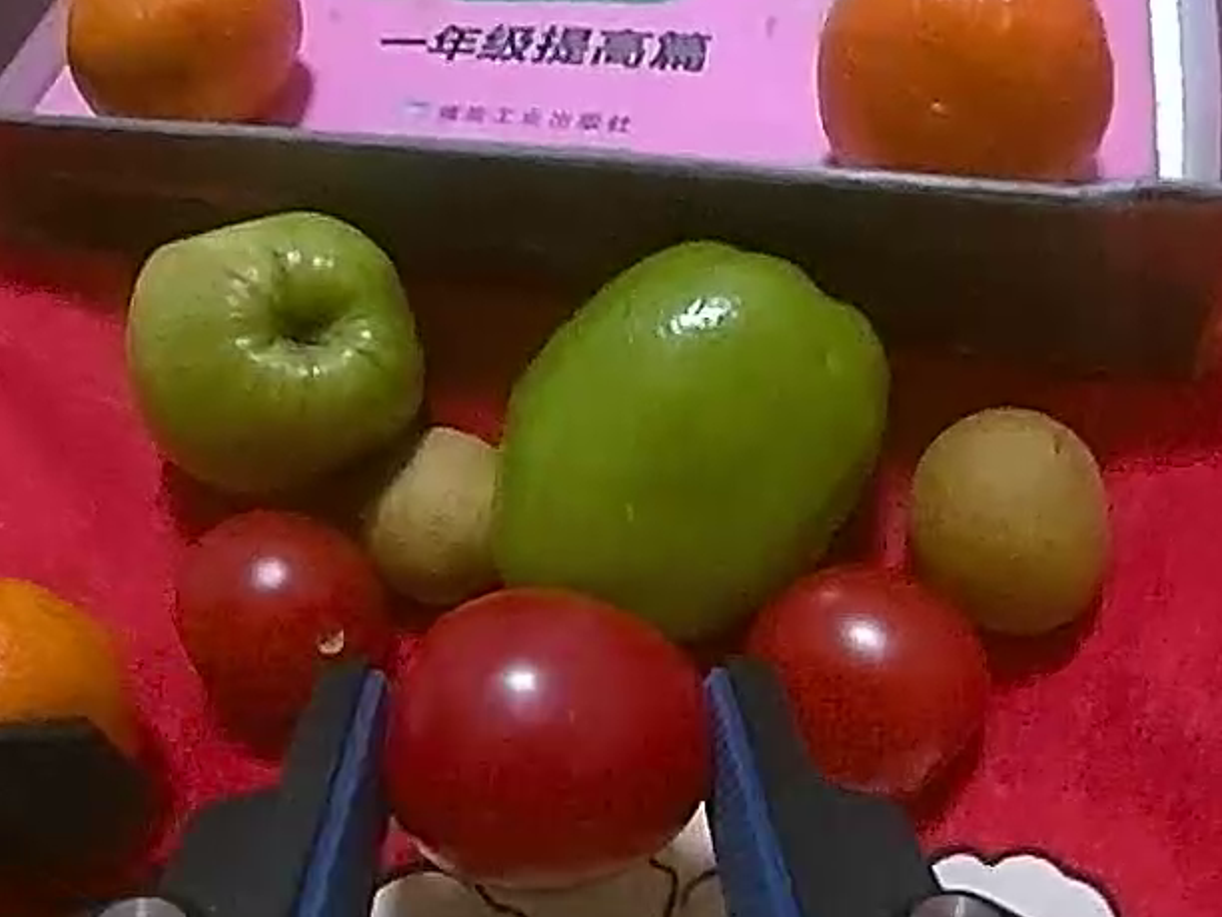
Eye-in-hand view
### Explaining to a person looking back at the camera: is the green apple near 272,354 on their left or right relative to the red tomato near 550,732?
right

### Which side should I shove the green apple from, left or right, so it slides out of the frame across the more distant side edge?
left

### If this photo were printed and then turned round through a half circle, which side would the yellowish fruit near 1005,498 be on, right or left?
left

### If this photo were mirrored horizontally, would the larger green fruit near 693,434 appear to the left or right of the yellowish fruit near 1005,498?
right

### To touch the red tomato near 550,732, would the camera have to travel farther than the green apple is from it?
no

